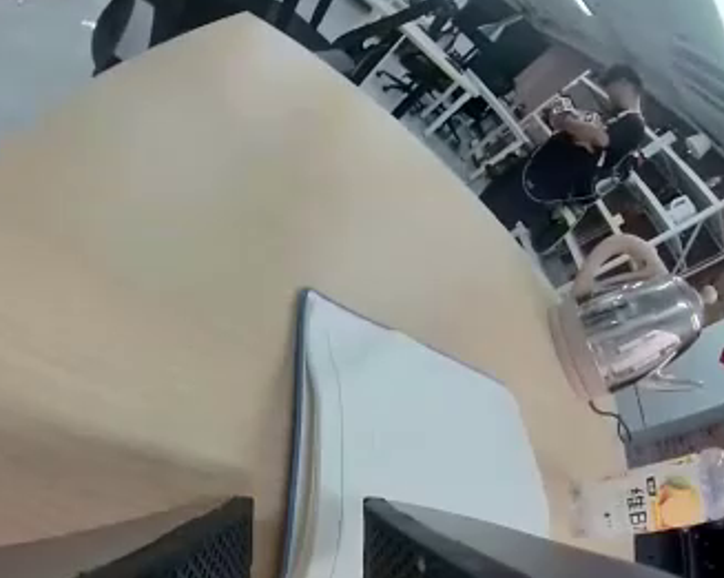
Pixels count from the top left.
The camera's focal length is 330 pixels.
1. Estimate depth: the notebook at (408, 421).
17.5 cm
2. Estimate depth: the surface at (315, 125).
27.4 cm
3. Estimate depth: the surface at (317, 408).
13.9 cm
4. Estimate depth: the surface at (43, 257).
9.4 cm
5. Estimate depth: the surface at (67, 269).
9.9 cm
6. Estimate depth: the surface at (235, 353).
13.1 cm
